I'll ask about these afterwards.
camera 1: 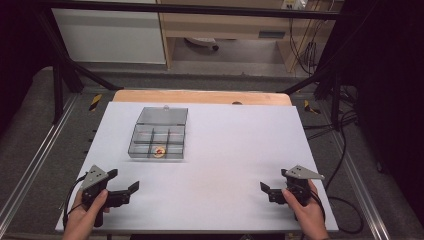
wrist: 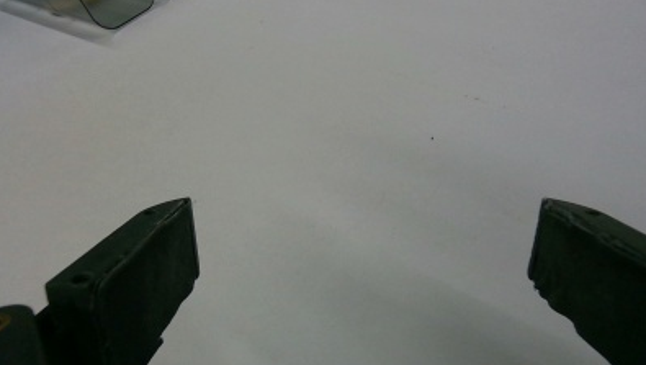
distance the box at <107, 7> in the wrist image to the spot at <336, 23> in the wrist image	20.2 cm.
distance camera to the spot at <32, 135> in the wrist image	21.9 cm.
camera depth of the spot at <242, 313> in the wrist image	13.3 cm.
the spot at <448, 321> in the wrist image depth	12.1 cm.
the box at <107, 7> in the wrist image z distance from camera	30.4 cm.
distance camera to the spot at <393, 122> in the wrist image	18.5 cm.
